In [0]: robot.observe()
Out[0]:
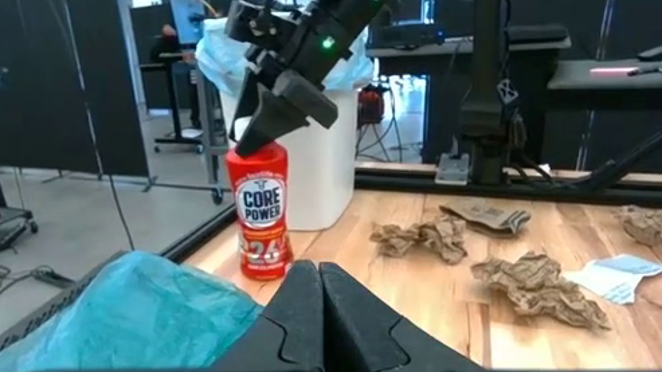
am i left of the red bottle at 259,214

no

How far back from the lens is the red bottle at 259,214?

46.7 cm

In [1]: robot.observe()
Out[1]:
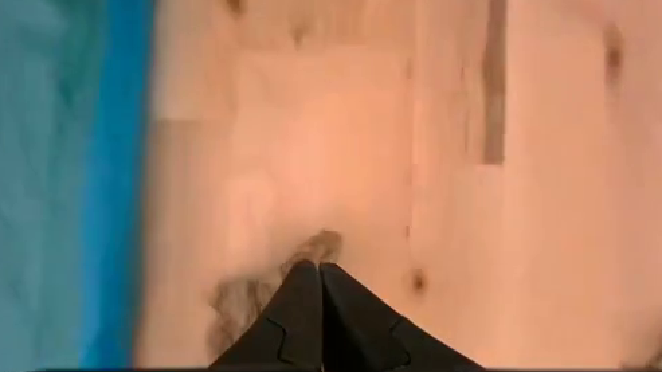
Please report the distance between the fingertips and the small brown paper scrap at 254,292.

10.4 cm

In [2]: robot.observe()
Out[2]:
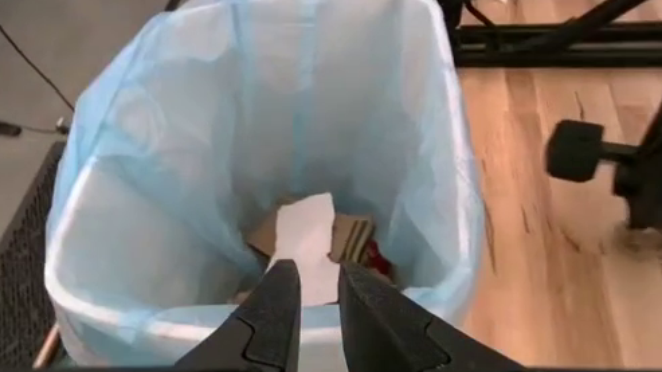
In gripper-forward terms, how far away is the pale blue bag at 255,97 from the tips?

21.9 cm

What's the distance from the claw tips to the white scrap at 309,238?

24.8 cm

